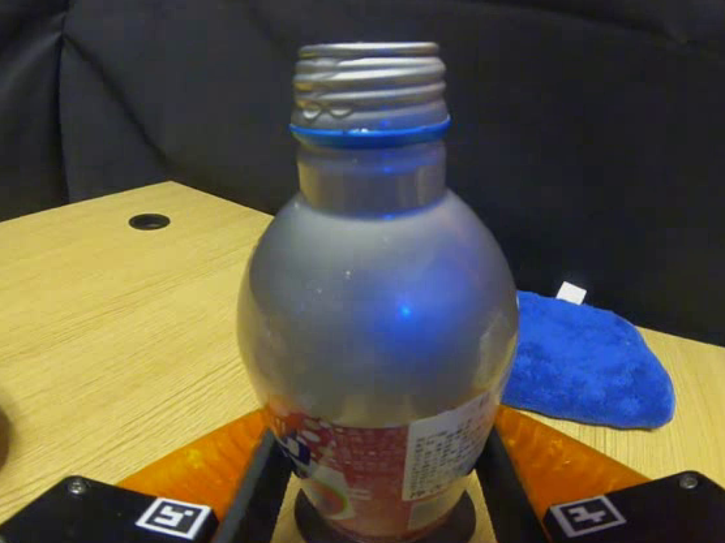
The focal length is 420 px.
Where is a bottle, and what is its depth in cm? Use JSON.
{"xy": [377, 310], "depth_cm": 7.1}
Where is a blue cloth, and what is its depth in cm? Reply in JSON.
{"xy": [586, 378], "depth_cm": 24.6}
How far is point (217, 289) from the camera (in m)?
0.351
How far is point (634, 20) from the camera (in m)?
0.247
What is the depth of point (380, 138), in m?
0.069
